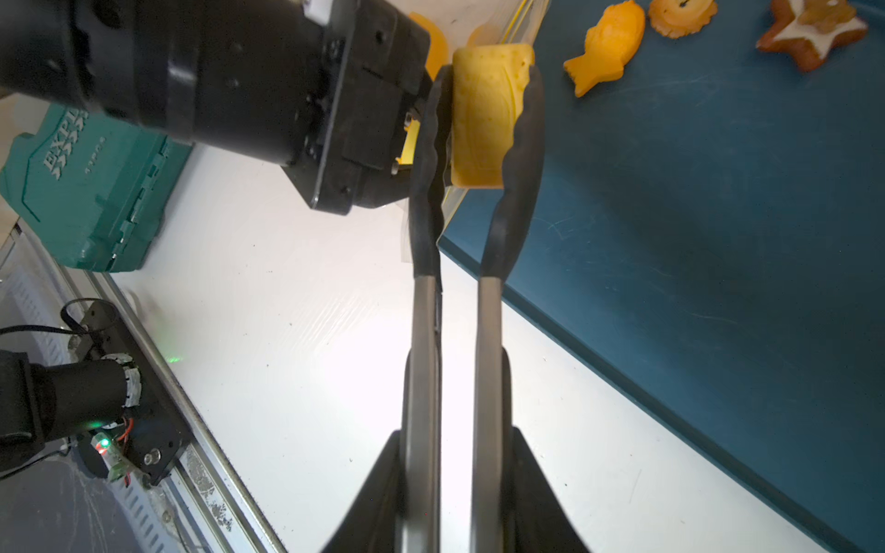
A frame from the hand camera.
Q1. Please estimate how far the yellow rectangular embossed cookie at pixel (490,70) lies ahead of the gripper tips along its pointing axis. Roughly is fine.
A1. Something like 8 cm.

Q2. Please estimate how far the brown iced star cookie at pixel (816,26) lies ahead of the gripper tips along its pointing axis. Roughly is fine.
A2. Something like 16 cm.

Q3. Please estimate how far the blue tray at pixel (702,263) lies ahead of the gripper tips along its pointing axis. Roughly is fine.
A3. Something like 12 cm.

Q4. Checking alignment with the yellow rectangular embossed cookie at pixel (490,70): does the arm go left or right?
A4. That's right.

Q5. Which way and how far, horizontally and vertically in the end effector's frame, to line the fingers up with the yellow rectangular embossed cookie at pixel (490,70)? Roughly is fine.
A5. Move 2 cm right and 10 cm up.

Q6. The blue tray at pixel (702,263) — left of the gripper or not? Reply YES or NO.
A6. NO

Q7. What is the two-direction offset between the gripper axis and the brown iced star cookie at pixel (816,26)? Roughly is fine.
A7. It's 22 cm right and 13 cm up in the gripper's frame.

